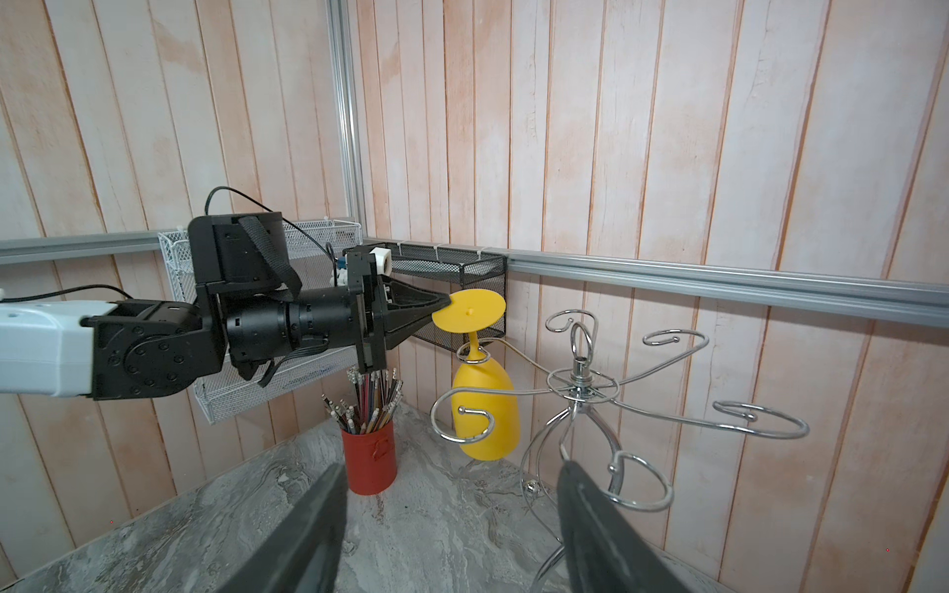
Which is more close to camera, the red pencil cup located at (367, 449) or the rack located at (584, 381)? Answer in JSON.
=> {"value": "rack"}
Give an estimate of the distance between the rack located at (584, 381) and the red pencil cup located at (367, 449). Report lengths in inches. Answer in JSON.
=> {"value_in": 16.8}
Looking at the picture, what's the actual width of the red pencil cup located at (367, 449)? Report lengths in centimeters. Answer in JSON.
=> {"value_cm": 8.5}
